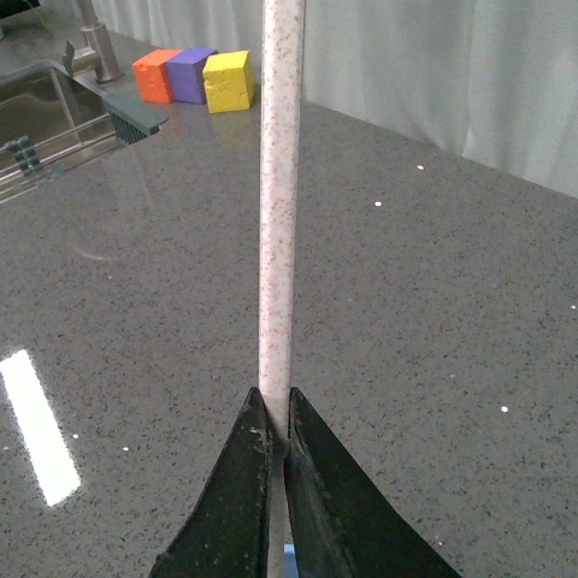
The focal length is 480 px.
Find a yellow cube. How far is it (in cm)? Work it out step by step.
Location: (228, 77)
Opposite edges: (225, 53), (232, 110)
Span in the image = sqrt((232 - 225)^2 + (110 - 53)^2) = 57 px
Real span ≈ 8.4 cm
Distance from the camera = focal length * real span / span in the image = 480 * 8.4 / 57 = 70.7 cm
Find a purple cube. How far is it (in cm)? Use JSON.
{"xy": [186, 66], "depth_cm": 71.3}
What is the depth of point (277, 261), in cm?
8.5
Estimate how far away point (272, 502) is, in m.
0.090
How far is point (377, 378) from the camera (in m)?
0.324
